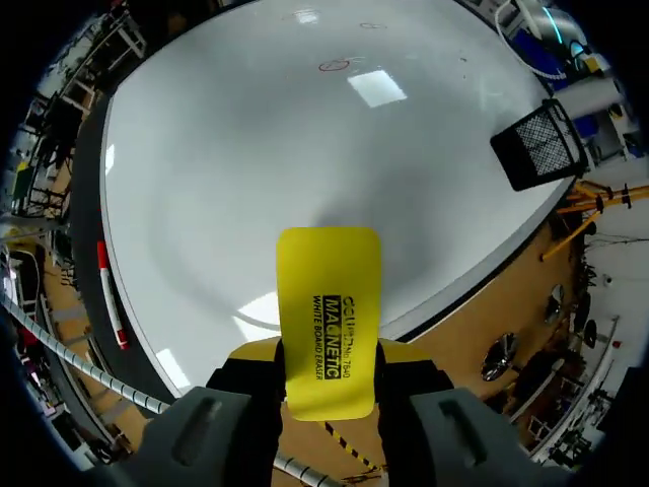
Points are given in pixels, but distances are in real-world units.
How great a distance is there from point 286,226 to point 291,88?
14.4 cm

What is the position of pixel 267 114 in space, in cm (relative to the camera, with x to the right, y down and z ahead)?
(-6.0, -12.8, 16.8)

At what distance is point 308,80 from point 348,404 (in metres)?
0.269

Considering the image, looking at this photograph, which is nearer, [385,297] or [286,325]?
[286,325]

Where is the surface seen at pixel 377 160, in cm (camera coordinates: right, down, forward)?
(4.1, -7.5, 17.0)

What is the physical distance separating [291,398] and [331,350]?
0.038 meters

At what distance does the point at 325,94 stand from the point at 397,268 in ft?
0.580

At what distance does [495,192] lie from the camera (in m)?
0.174

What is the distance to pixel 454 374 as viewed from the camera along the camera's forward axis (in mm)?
974

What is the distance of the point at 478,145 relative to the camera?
173 mm

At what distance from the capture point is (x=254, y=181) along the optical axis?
0.549 feet

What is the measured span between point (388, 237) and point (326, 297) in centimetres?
9.5

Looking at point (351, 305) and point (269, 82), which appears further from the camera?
point (269, 82)

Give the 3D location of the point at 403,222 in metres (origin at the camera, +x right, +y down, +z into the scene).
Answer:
(0.061, -0.021, 0.170)

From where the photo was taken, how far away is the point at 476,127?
17.4 cm

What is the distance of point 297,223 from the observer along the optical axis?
16.8 centimetres

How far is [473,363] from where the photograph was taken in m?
0.977

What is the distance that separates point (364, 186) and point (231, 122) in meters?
0.145

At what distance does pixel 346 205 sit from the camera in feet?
0.555

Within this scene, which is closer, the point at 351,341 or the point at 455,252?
the point at 351,341

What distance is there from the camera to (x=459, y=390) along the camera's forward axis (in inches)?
2.19
